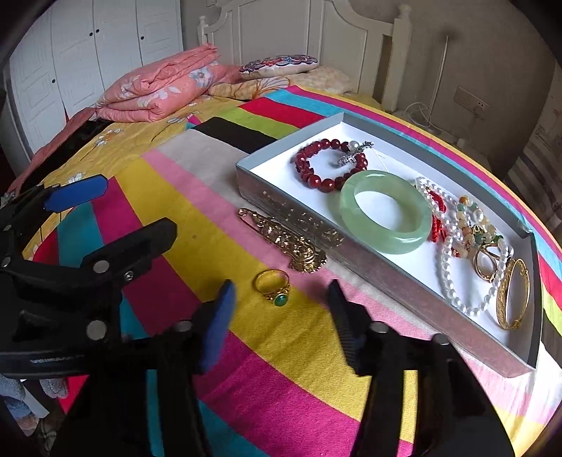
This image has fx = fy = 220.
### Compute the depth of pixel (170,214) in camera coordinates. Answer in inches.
6.6 inches.

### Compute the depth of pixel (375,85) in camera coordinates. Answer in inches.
31.5 inches.

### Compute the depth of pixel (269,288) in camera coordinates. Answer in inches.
5.1 inches.

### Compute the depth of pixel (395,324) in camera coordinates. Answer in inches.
4.4 inches.

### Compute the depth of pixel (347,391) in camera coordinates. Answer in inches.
3.6 inches.

